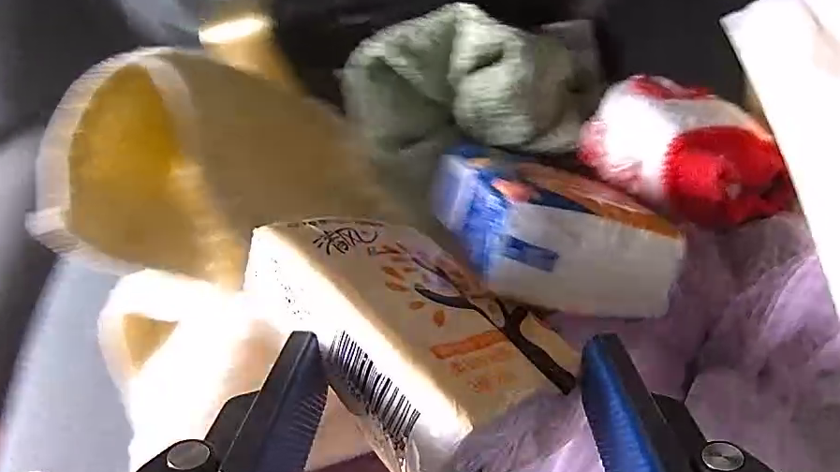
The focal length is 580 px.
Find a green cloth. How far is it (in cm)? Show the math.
Pixel: (469, 79)
Edges: (359, 136), (596, 42)
Apparent size = √((596 - 359)² + (136 - 42)²) = 255 px
Real size ≈ 8.0 cm
Distance from the camera = focal length × real size / apparent size = 580 × 8.0 / 255 = 18.2 cm
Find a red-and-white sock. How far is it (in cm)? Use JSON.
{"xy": [695, 154], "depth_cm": 14.2}
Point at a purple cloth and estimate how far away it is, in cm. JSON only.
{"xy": [817, 352], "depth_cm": 11.6}
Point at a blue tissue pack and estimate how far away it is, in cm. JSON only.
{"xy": [553, 238], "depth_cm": 12.6}
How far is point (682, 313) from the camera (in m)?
0.140
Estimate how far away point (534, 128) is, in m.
0.170
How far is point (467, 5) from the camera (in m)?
0.165
